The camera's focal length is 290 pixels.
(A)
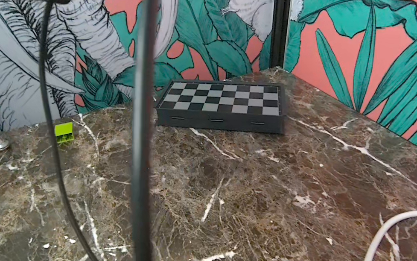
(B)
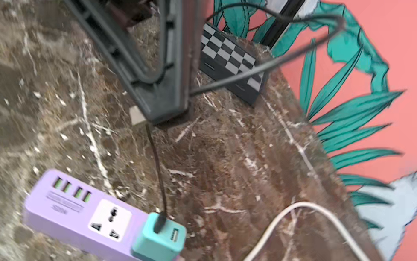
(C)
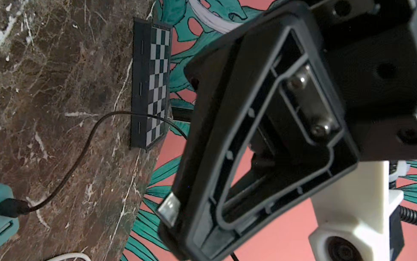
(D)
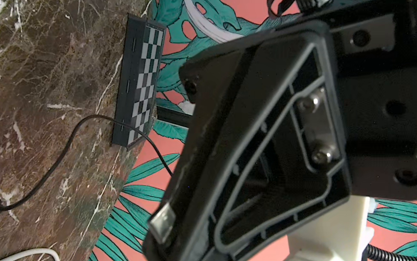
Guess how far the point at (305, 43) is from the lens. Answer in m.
0.080
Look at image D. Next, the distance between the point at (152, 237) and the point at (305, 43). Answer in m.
0.062
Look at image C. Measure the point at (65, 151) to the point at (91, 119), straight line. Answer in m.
0.067
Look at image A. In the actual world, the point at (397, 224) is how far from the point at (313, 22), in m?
0.464
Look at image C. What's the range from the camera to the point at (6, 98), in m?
0.287
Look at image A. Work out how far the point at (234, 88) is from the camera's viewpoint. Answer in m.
0.593
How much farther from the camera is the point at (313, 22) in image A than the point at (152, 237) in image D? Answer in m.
0.607
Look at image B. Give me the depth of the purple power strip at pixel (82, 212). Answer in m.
0.278
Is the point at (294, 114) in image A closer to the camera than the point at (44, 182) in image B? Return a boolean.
false
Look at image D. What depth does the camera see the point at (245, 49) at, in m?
0.093
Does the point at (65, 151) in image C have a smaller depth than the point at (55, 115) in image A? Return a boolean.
true
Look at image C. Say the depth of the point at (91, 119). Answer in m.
0.442
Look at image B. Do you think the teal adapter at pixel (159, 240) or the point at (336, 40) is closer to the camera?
teal adapter at pixel (159, 240)
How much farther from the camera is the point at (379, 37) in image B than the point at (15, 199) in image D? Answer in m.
0.271
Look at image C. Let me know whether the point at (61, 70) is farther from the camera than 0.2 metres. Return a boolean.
true
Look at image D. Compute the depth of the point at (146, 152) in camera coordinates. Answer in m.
0.833
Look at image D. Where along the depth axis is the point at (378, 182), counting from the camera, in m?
0.095
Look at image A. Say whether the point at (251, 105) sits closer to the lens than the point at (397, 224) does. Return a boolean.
false
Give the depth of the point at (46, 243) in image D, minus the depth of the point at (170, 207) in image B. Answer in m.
0.067
